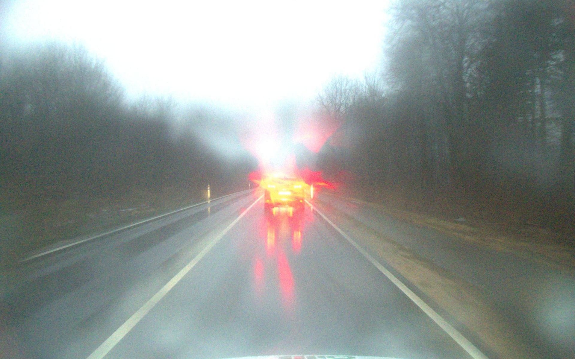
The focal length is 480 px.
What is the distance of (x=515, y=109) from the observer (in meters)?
23.4

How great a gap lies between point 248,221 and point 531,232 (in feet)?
34.2

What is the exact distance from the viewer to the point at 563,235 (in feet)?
49.5

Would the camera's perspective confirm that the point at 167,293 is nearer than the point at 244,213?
Yes

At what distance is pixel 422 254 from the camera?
1050 centimetres

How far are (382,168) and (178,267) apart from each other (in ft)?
125

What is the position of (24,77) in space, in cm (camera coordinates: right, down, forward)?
(-1886, -670, 3410)

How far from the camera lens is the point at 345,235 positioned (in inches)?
518

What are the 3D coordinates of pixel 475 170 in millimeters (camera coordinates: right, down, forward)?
(8131, -260, 21418)

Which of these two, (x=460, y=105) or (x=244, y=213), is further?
(x=460, y=105)

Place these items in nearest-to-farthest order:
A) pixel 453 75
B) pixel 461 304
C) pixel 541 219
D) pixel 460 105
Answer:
pixel 461 304, pixel 541 219, pixel 453 75, pixel 460 105

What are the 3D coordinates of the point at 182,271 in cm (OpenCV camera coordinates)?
(-174, 144, 770)

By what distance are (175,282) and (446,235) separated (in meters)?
10.3

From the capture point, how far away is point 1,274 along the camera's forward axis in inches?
318

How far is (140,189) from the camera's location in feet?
128

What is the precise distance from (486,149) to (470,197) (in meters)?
2.26

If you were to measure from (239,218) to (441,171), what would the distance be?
14442 millimetres

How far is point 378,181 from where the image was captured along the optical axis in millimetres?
44575

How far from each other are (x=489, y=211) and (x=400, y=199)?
1613 centimetres

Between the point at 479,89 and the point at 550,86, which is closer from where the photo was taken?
the point at 550,86

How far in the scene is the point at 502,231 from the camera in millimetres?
16020

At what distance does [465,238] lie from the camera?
13704 mm

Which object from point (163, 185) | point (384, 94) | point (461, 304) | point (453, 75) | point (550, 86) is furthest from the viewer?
point (163, 185)
